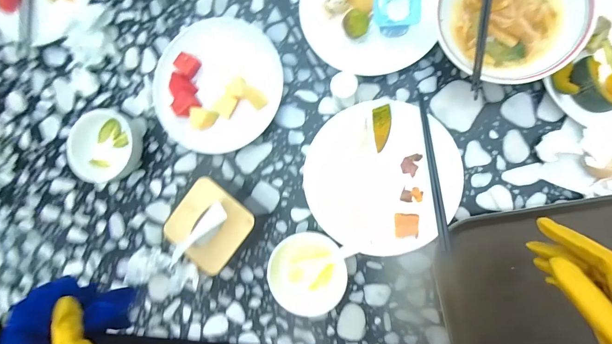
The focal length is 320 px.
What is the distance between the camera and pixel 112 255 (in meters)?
0.568

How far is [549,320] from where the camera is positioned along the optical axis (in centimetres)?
45.3

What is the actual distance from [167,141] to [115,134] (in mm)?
97

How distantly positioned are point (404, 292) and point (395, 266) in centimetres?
4.1

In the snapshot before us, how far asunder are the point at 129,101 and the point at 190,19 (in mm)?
184

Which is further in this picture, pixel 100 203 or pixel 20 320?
pixel 100 203

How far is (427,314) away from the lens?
1.558ft

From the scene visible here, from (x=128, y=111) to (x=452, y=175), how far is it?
0.558 m

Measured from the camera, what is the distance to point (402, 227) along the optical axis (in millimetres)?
470

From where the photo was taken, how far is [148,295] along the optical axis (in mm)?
554

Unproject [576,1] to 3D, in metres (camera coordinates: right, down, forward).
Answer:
(0.347, -0.219, 0.400)

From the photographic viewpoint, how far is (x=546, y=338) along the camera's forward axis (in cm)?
45.4

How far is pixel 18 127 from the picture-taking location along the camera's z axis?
60.9cm

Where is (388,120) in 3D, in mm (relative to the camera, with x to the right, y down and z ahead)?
(125, -78, 478)

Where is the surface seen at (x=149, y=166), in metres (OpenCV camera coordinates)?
(-0.278, -0.010, 0.564)

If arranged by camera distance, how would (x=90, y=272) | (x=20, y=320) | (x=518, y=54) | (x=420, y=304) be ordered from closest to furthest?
(x=20, y=320) < (x=518, y=54) < (x=420, y=304) < (x=90, y=272)

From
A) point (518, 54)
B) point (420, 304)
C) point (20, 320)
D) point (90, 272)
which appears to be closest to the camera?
point (20, 320)

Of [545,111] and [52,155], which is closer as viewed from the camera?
[545,111]

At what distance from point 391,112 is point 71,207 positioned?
599mm

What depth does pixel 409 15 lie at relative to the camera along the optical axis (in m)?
0.426

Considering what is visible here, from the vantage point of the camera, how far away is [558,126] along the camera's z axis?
0.454 meters

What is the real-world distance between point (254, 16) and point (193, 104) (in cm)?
18.3

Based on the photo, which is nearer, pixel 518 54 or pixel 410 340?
pixel 518 54
